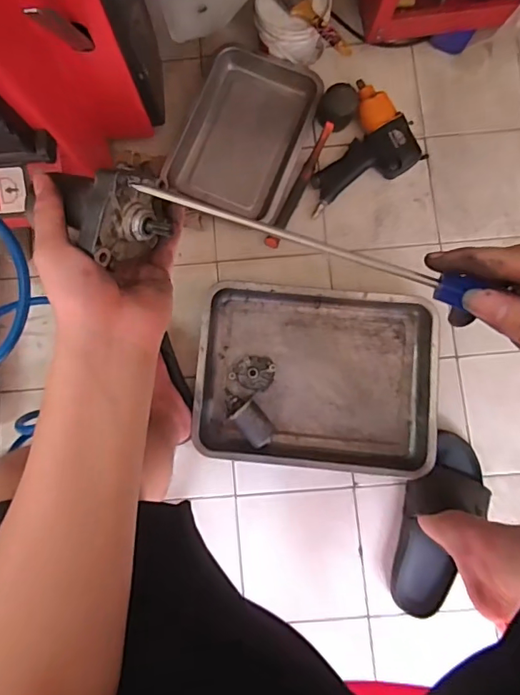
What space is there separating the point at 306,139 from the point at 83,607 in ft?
2.569

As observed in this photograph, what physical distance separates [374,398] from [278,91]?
2.076ft

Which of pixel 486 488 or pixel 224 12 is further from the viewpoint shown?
pixel 486 488

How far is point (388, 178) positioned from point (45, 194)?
700mm

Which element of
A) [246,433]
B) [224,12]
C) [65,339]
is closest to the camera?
[65,339]

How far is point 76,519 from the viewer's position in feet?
0.981

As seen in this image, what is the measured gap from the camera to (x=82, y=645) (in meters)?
0.311

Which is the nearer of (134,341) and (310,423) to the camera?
(134,341)

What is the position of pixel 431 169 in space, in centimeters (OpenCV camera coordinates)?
(31.9, -33.5, 90.2)

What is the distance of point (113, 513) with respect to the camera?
31.2 centimetres

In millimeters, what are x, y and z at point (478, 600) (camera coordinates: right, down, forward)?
(286, 327, 726)

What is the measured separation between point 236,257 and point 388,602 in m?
0.626

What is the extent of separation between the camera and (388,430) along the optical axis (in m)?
0.893

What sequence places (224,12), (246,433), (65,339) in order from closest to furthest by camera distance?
1. (65,339)
2. (224,12)
3. (246,433)

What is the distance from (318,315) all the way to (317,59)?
49.0 cm

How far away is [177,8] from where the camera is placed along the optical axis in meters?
0.625

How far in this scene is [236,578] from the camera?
88.7cm

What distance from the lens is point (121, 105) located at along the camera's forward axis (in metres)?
0.730

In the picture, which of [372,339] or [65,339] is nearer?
[65,339]

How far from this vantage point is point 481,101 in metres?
0.897

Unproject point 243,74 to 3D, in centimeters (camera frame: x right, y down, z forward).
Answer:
(-3.2, -52.8, 89.3)

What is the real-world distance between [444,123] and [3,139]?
755 millimetres

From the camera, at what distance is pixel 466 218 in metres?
0.892
